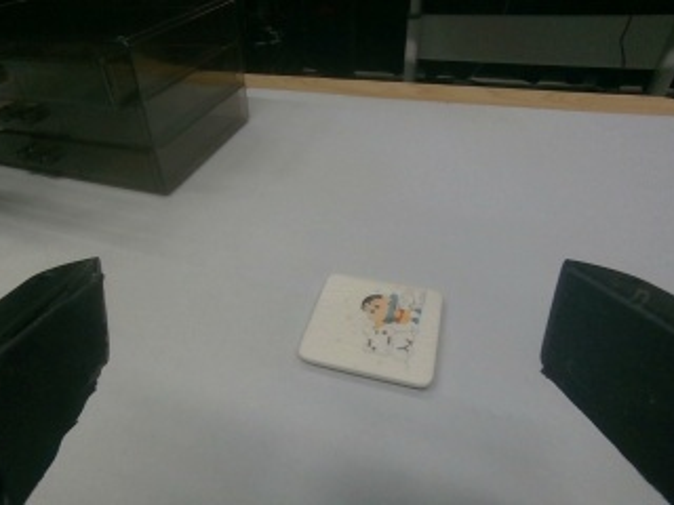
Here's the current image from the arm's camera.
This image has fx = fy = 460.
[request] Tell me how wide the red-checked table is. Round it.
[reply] I can't spot any red-checked table.
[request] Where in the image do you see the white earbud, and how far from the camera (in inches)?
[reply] The camera can't see the white earbud from here.
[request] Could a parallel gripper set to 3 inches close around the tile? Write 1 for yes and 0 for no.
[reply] 1
